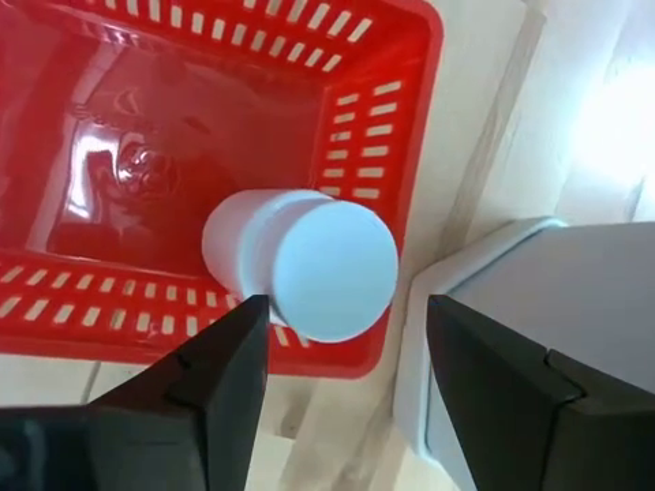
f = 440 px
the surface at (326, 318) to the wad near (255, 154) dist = Can't see any wad
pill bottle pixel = (300, 263)
